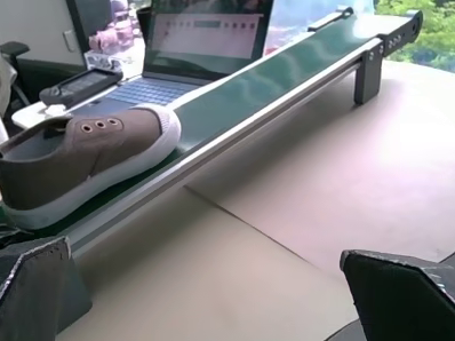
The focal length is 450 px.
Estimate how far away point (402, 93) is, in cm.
48.9
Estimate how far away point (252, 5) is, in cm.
71.3
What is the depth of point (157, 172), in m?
0.38
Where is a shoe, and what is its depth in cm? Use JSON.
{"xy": [84, 153], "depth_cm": 33.4}
